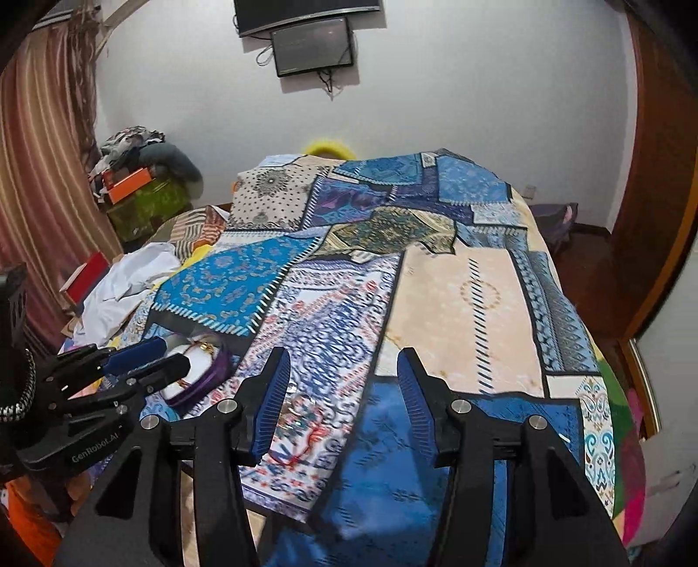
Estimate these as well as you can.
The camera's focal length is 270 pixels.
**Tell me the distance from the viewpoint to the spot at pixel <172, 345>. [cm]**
29

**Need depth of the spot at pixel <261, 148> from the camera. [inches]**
55

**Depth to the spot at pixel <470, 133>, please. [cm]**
116

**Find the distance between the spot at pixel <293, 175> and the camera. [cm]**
66

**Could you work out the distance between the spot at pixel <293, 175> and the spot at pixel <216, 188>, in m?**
1.24

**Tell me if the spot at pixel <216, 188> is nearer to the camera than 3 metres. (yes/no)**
Yes.

